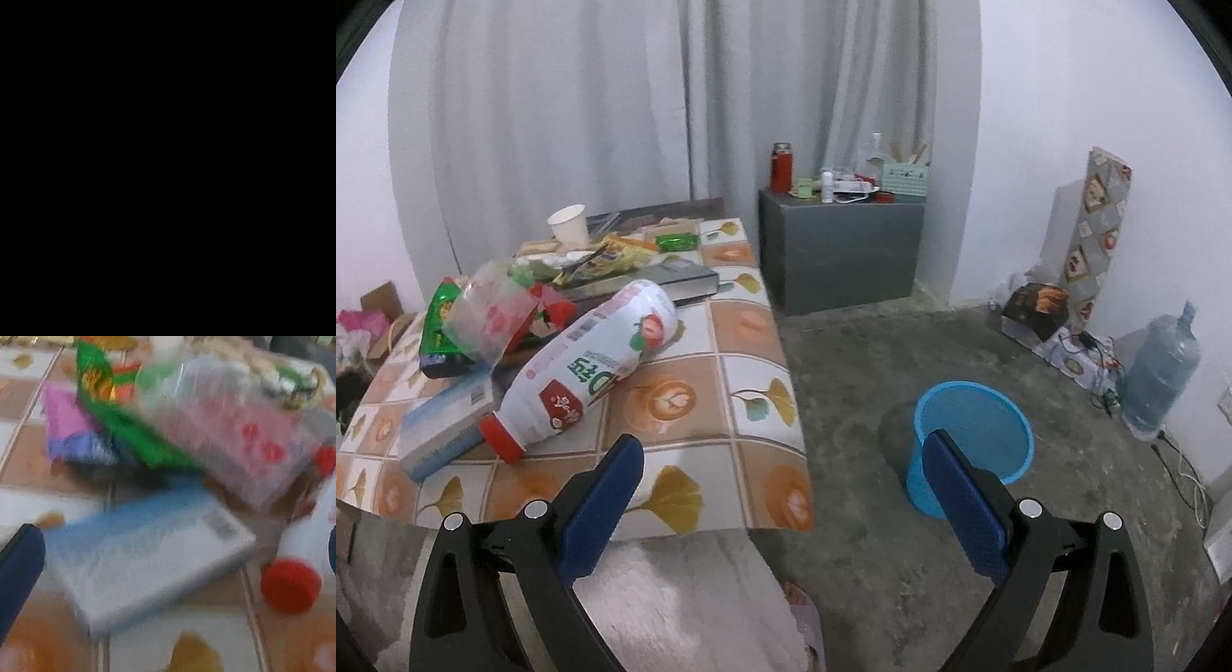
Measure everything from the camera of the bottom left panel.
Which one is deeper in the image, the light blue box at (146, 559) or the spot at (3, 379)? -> The spot at (3, 379), by depth.
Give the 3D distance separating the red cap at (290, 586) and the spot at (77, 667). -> The distance is about 15.4 cm.
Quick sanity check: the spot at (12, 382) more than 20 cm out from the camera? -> yes
